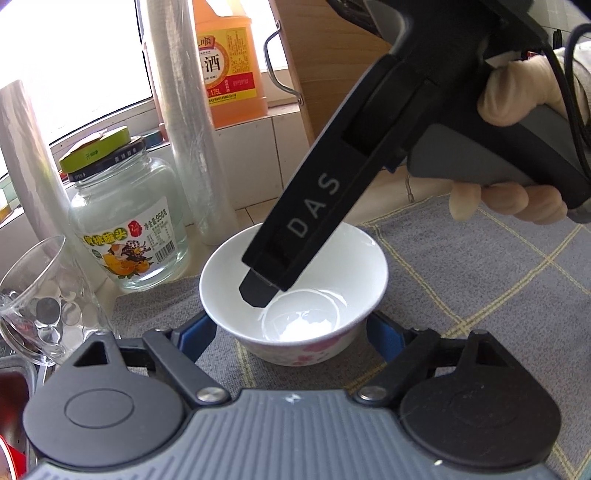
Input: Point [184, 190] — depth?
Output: Approximately 25.3 centimetres.
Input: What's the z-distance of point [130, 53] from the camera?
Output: I'd estimate 30.6 centimetres.
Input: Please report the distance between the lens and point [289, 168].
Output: Roughly 34.5 centimetres.
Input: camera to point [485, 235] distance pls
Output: I'd estimate 23.6 centimetres.
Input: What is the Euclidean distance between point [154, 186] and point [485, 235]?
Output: Around 32.4 centimetres, point to point.
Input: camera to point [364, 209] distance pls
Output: 30.5 centimetres, roughly.
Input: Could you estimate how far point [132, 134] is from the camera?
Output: Around 33.8 centimetres.
